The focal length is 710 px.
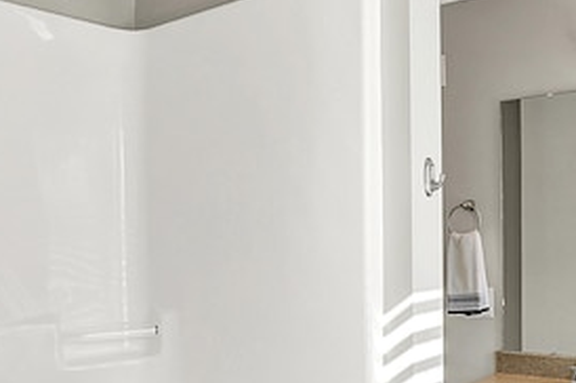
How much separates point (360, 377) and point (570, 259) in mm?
1951

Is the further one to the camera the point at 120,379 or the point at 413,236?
the point at 120,379

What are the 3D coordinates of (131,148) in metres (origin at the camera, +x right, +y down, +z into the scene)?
(-0.41, -0.11, 2.00)

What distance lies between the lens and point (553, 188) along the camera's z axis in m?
3.11

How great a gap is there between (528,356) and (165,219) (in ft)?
6.54

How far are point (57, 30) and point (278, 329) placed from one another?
945 millimetres

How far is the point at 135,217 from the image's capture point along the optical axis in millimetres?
1990

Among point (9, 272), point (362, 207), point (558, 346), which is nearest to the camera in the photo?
point (362, 207)

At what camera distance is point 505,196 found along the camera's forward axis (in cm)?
327

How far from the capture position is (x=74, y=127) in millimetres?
1918

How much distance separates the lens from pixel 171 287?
1894 mm

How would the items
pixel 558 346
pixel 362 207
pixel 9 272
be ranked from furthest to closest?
1. pixel 558 346
2. pixel 9 272
3. pixel 362 207

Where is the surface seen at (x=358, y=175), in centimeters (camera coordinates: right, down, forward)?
(15, -3, 147)

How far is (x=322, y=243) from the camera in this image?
1.53 m

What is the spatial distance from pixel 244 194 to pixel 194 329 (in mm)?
390

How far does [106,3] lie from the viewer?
2106 mm

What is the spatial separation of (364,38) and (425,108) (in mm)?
199

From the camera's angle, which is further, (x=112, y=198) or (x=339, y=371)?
(x=112, y=198)

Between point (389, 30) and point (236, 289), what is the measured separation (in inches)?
27.3

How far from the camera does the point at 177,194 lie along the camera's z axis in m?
1.88

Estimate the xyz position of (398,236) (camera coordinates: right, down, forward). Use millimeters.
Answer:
(237, 97, 1495)

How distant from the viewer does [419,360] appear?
1472 millimetres
